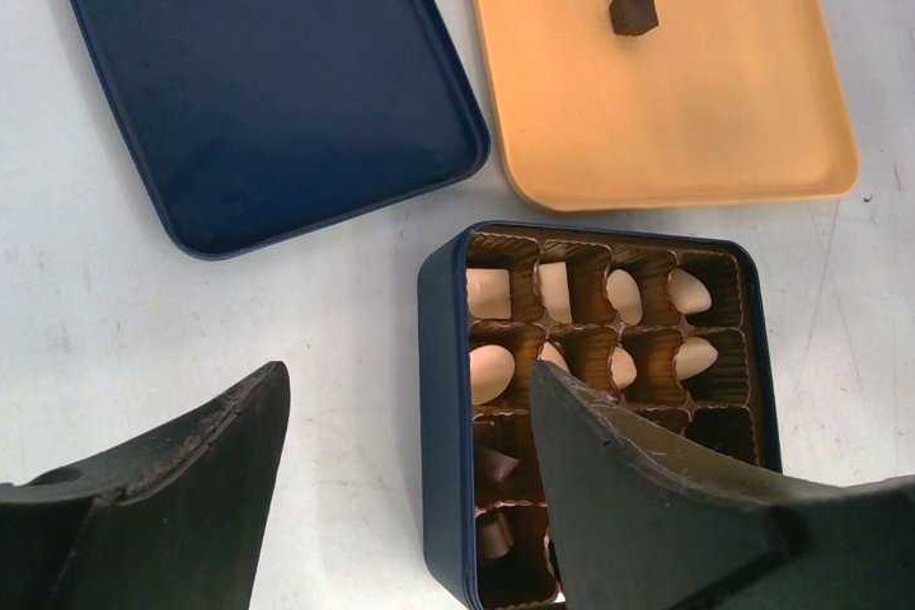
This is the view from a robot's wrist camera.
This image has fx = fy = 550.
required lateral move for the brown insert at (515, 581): right
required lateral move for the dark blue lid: left
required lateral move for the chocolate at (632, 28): right
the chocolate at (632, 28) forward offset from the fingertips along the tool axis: 298 mm
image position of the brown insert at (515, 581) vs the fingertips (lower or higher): lower
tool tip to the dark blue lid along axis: 193 mm
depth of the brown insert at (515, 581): 267 mm
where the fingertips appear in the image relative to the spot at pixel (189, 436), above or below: above
